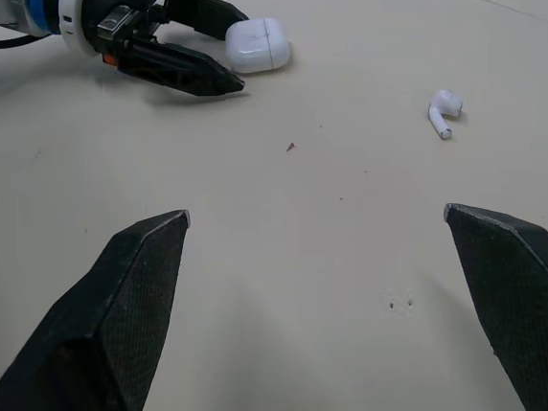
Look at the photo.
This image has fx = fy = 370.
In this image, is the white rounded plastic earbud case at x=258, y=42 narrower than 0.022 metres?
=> no
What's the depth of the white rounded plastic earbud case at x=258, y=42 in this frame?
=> 24.1 centimetres
